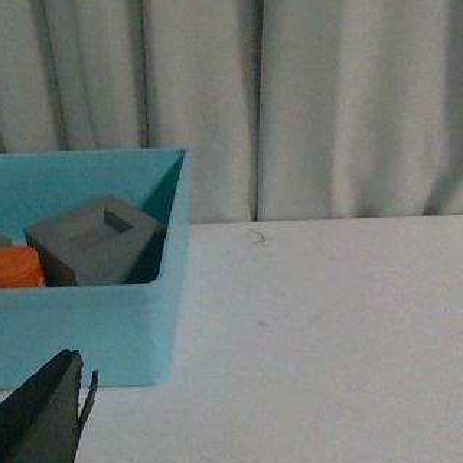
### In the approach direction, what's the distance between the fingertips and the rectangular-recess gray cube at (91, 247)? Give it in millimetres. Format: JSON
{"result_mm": 320}

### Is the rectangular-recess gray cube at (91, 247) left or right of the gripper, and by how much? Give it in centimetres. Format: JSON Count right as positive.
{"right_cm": -13.4}

